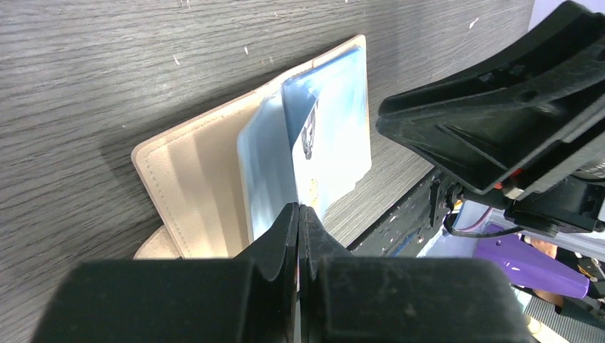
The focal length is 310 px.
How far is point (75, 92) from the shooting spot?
10.2 centimetres

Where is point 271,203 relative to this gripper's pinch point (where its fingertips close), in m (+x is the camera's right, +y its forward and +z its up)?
(-0.014, 0.026, 0.001)

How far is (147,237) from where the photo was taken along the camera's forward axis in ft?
0.44

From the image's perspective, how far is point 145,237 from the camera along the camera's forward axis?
13.3 cm

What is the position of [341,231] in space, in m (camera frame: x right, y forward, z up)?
(0.032, 0.253, -0.048)

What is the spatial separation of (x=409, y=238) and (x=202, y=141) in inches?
11.93

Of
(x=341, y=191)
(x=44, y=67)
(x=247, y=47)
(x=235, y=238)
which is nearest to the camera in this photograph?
(x=44, y=67)

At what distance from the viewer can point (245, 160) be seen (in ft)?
0.50

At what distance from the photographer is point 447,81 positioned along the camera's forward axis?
196 mm

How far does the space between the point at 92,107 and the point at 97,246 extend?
0.05 metres

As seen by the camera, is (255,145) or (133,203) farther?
(255,145)

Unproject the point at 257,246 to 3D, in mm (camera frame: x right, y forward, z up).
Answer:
(-13, 92, -22)

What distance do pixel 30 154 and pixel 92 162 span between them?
0.02 metres

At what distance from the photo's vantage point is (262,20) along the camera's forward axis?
0.15 metres

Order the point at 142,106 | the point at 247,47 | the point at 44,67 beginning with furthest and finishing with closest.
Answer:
the point at 247,47, the point at 142,106, the point at 44,67

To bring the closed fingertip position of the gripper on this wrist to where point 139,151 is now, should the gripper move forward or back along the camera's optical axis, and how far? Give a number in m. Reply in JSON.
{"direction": "back", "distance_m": 0.031}

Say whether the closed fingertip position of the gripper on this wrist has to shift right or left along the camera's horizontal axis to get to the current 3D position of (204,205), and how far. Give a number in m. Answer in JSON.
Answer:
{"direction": "left", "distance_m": 0.043}

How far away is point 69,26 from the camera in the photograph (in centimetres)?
9.6

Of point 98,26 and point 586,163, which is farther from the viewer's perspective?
point 586,163

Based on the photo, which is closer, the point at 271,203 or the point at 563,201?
the point at 271,203

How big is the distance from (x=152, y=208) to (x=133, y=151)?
0.03m

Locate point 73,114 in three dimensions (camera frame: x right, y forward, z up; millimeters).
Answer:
(-78, 103, 20)

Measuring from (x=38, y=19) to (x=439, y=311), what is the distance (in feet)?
0.41

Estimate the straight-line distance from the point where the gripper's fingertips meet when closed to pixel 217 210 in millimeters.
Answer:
39

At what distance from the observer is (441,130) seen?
19.3cm

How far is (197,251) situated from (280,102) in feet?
0.28

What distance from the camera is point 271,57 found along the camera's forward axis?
156mm
